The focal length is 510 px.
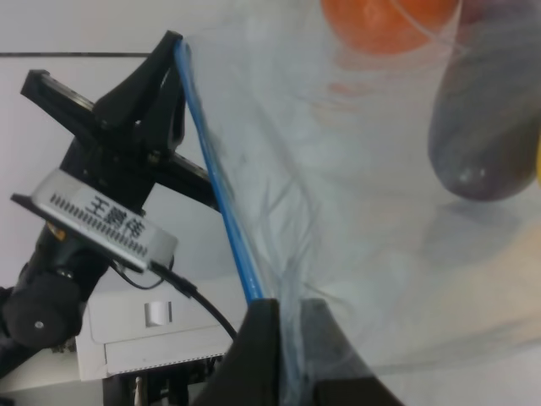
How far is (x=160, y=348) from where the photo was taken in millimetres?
711

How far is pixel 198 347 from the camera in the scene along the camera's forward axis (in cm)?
71.6

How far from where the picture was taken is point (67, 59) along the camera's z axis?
1.746 ft

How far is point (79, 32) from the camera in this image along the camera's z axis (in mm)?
529

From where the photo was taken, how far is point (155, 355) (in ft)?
2.327

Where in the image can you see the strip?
(220, 194)
